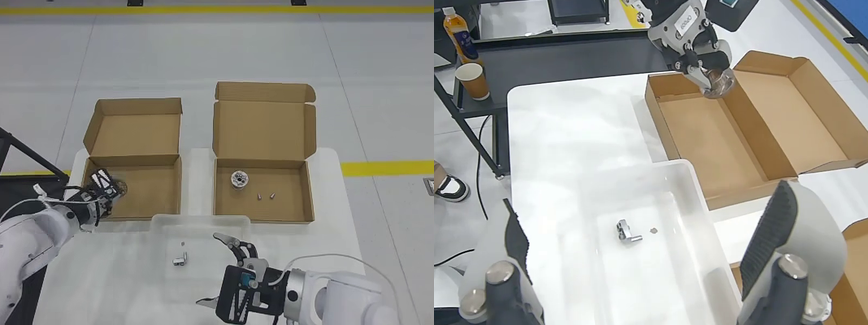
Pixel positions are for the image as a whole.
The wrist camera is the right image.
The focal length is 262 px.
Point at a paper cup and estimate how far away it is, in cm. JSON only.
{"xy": [473, 81], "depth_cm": 70.8}
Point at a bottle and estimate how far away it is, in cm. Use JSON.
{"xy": [458, 32], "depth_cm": 71.8}
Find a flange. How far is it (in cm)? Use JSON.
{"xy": [719, 81], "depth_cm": 39.4}
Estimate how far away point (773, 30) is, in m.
1.747
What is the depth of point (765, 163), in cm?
56.1
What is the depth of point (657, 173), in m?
0.482
